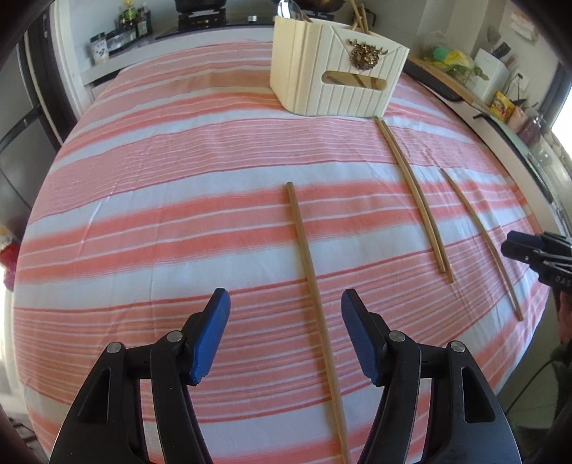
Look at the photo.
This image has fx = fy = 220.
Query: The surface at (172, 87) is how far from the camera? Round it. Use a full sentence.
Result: The surface at (172, 87) sits 11 inches from the camera.
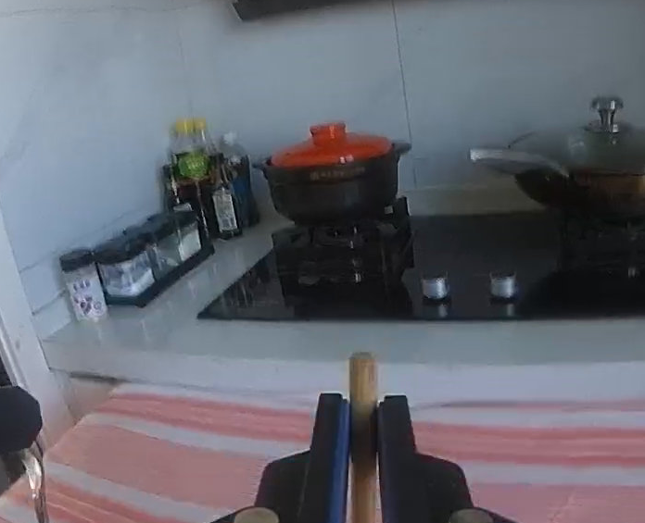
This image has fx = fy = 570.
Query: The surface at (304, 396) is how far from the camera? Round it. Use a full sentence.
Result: The surface at (304, 396) sits 26 inches from the camera.
